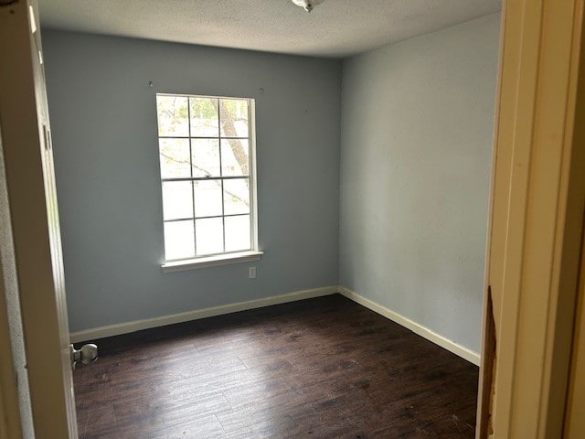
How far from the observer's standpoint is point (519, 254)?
0.65 meters

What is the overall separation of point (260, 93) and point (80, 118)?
152cm

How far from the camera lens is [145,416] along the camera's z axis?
2480 millimetres

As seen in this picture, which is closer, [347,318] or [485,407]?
[485,407]

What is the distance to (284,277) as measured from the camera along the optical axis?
426cm

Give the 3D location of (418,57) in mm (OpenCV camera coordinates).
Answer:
(982, -1268, 3312)

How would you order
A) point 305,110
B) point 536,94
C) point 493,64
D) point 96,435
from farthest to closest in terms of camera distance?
point 305,110
point 493,64
point 96,435
point 536,94

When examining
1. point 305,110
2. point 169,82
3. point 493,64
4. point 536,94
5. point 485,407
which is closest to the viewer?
point 536,94

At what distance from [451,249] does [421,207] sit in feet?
1.38

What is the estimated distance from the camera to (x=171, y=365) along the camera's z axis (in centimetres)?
307

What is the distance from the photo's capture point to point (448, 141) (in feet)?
10.2

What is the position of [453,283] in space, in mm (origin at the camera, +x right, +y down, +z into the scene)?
(1224, 482, 3215)

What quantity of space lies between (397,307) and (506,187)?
3.31 meters

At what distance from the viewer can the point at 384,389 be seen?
9.00ft

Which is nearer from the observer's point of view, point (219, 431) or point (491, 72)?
point (219, 431)

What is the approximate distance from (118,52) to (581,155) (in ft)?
11.2

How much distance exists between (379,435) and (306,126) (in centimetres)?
279

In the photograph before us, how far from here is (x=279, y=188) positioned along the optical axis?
4086mm

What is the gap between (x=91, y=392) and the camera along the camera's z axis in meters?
2.72

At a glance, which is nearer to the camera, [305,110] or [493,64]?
[493,64]

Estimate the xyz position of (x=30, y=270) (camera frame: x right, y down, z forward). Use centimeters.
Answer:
(-40, 8, 65)

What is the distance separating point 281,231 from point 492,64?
230 cm

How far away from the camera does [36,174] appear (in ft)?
2.10
